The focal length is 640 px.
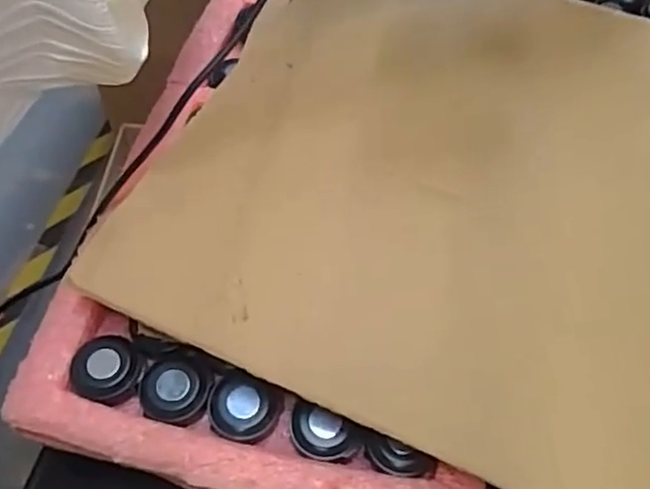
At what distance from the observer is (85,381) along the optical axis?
26.8 cm

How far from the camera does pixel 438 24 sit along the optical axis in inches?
14.22

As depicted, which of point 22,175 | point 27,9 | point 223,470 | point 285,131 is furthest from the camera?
point 22,175

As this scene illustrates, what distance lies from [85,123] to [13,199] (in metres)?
0.215

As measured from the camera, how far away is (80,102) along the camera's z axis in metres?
1.264

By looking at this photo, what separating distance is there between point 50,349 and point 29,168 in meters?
1.157

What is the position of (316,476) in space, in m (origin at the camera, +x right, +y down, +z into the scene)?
(-0.003, 0.090, 0.248)

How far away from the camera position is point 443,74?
0.340 m

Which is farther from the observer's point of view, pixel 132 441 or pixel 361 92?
pixel 361 92

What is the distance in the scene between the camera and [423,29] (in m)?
0.357

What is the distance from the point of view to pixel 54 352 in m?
0.276

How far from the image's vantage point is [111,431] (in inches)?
10.12

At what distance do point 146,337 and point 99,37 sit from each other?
0.410 ft

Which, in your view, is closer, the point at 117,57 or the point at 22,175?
the point at 117,57

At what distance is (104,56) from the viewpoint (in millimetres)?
254

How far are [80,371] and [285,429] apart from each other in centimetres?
9.0

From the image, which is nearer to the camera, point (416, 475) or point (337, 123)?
point (416, 475)

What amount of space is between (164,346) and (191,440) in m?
0.044

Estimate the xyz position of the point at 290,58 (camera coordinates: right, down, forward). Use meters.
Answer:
(-0.019, -0.101, 0.348)

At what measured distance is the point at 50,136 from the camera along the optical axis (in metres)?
1.293

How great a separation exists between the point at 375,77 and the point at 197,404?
7.32 inches

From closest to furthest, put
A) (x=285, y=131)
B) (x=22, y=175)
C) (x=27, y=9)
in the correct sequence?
(x=27, y=9), (x=285, y=131), (x=22, y=175)

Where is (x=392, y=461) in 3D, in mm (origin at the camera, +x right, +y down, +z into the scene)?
(27, 86, 254)
